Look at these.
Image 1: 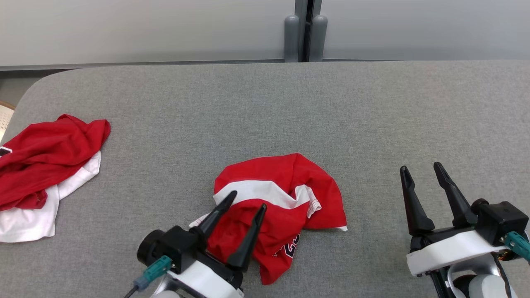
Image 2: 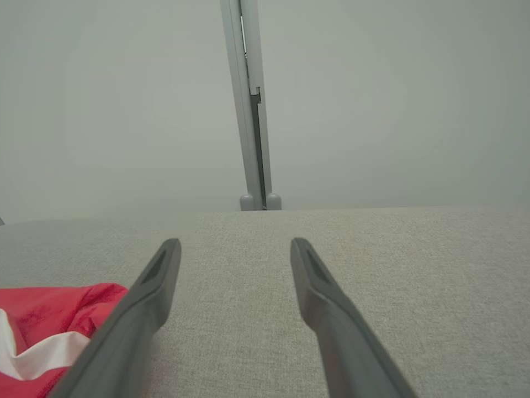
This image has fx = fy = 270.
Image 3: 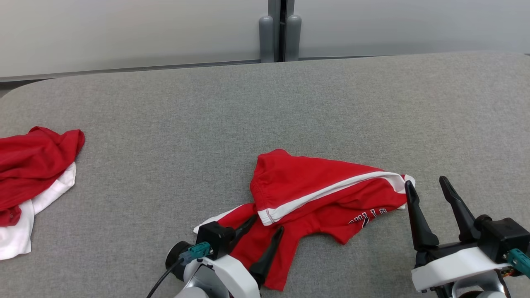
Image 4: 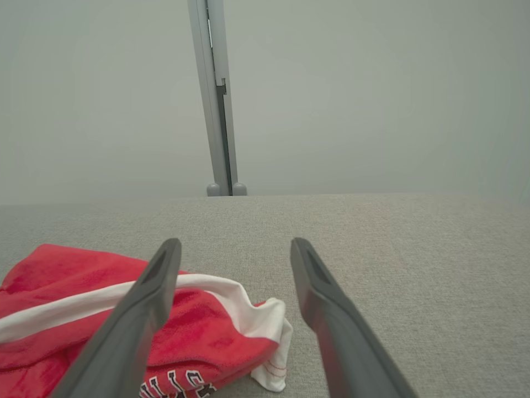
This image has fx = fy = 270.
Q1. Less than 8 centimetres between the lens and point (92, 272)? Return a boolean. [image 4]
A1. False

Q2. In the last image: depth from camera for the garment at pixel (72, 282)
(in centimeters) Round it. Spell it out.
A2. Sixteen centimetres

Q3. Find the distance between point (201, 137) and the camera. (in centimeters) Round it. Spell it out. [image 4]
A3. Seventy-one centimetres

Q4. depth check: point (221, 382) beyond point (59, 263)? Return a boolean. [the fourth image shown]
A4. False

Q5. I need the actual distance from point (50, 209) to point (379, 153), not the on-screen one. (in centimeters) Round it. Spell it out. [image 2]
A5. One hundred three centimetres

